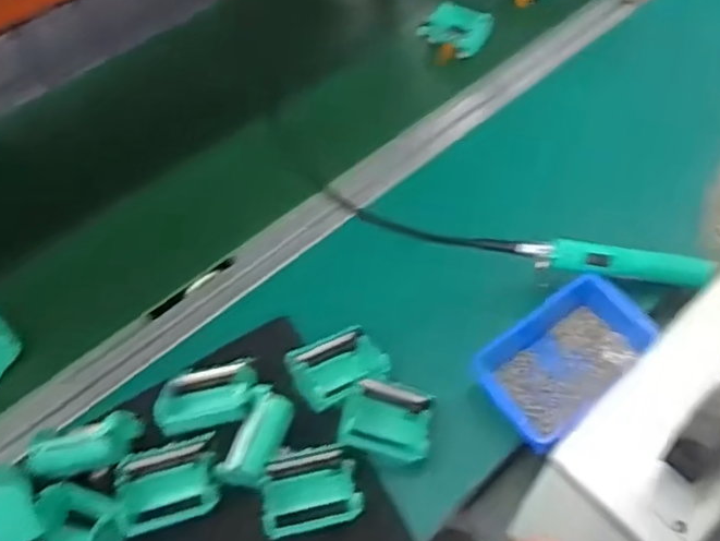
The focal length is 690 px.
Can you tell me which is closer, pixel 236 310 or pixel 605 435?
pixel 605 435

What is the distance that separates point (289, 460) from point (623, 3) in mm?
752

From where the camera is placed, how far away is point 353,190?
777mm

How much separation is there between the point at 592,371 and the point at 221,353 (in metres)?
0.35

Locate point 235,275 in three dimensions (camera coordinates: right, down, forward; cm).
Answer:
(-12.5, 0.3, 75.1)

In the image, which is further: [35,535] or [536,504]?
[35,535]

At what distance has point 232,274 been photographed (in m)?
0.75

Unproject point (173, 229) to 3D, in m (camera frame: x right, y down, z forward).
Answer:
(-0.260, -0.063, 1.044)

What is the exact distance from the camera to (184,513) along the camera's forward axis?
0.59 m

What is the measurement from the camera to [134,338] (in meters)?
0.72

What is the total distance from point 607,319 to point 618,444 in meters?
0.17

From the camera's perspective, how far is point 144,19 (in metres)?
1.02

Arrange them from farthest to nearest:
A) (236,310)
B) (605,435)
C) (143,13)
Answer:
(143,13) > (236,310) > (605,435)

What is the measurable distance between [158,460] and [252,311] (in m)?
0.18

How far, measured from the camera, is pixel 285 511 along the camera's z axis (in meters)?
0.55

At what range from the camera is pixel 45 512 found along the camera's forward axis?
1.967 ft

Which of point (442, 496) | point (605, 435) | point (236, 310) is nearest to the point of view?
point (605, 435)

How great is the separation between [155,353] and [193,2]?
1.893ft

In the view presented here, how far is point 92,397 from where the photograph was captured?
2.324 feet

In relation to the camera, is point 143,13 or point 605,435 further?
point 143,13

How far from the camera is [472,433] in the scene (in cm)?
59.9

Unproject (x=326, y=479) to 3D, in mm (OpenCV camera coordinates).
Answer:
(-22, 160, 562)

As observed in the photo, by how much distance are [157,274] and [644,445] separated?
29.97 inches
